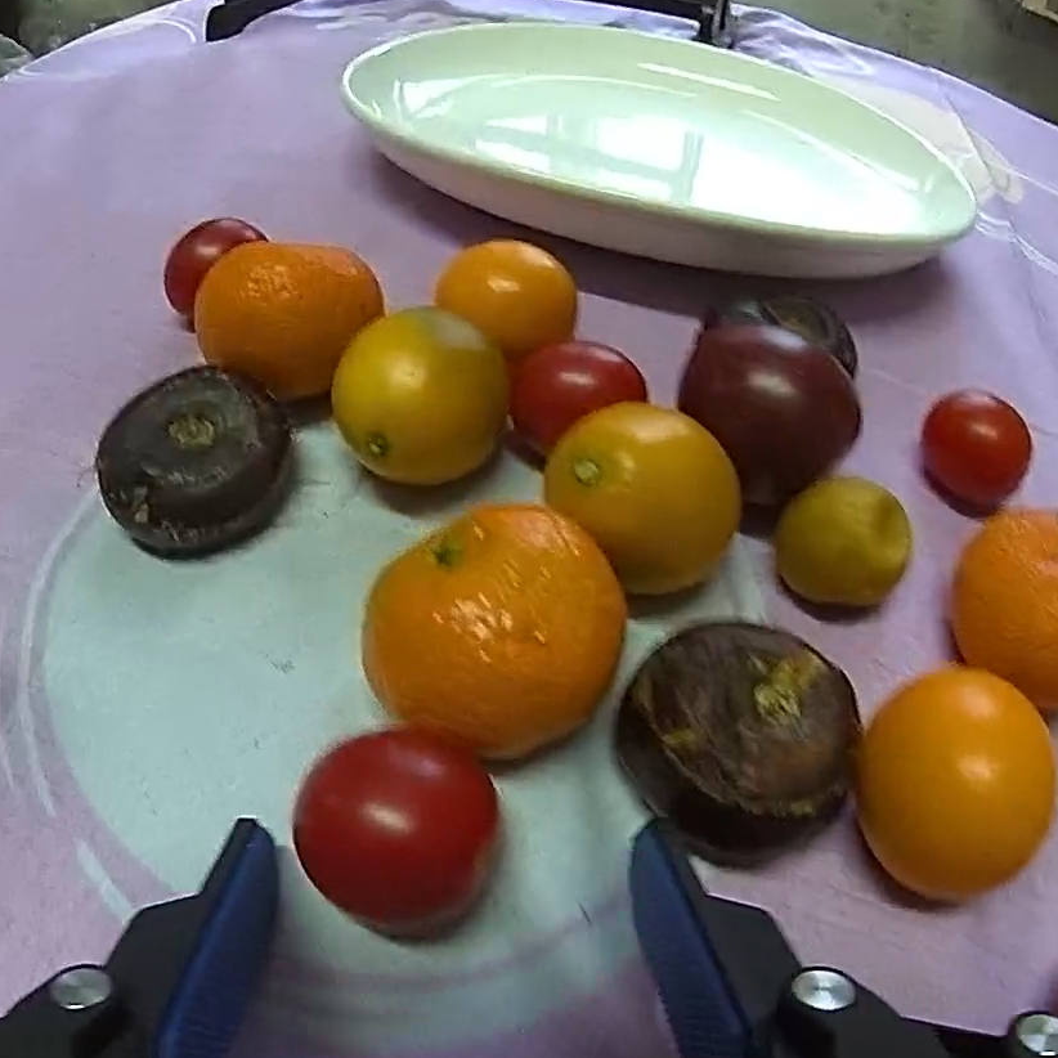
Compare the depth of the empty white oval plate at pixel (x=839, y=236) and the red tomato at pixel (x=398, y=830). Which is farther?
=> The empty white oval plate.
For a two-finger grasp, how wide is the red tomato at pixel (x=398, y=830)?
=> 30 millimetres.
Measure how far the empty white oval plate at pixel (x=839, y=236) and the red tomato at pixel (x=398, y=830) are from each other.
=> 195 millimetres.
